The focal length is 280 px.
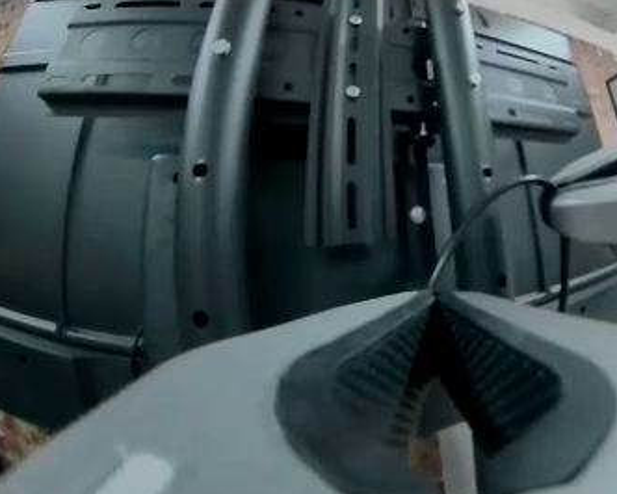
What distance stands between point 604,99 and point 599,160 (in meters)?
1.859

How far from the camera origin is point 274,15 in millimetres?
225

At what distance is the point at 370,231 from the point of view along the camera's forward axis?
0.226m

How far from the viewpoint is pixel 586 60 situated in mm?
845

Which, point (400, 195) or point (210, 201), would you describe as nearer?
point (210, 201)

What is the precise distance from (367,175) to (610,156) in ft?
0.592

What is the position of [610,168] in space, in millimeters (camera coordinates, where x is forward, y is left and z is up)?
(89, -159, 31)

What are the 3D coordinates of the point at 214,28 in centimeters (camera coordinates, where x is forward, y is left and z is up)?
(18.1, 8.6, 15.6)

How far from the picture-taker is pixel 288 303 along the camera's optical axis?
28.0 cm

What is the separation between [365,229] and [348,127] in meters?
0.089

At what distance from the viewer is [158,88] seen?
22.5 cm

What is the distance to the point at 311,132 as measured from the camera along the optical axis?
22.5 centimetres

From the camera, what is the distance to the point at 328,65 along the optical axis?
0.735ft

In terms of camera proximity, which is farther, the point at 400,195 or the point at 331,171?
the point at 400,195

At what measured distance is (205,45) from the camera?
0.602 ft

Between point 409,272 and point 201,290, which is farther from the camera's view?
point 409,272

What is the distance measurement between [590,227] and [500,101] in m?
0.224
